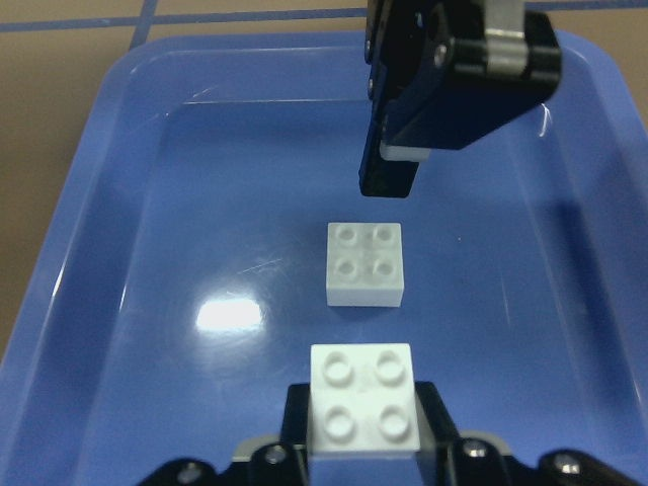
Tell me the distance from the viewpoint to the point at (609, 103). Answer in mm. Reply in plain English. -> The point at (609, 103) is at a depth of 225 mm.
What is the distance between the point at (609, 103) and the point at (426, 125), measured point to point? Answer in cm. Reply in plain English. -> Measured point to point, the point at (609, 103) and the point at (426, 125) are 15.0 cm apart.
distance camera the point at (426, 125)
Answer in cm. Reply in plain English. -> From the lens, the point at (426, 125) is about 12.8 cm away.
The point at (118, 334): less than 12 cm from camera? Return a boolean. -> False
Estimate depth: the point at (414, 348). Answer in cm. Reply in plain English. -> Relative to the camera, the point at (414, 348) sits at a depth of 19.9 cm.
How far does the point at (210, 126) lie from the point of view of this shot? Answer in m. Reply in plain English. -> In this image, the depth of the point at (210, 126) is roughly 0.267 m.
